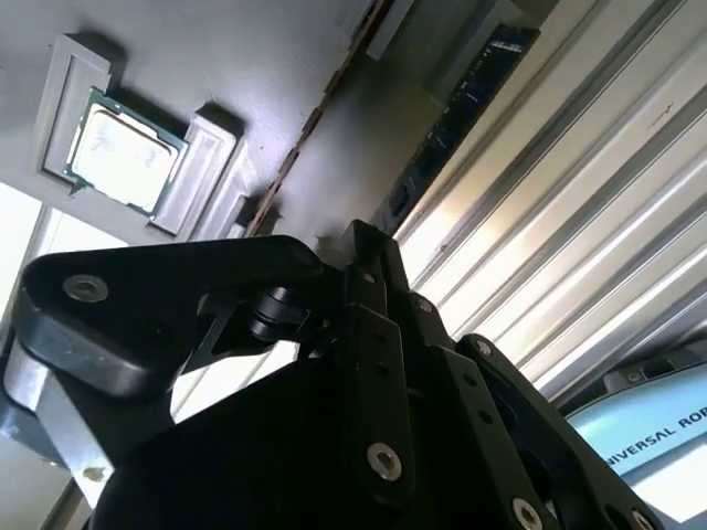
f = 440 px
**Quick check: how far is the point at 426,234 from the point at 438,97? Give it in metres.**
0.061 metres

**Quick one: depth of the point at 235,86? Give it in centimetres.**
16.0 centimetres

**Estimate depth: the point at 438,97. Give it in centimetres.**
16.2 centimetres

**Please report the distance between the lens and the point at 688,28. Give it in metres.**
0.157 metres

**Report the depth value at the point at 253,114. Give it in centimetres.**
16.5 centimetres

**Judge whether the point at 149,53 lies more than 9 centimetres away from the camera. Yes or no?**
yes

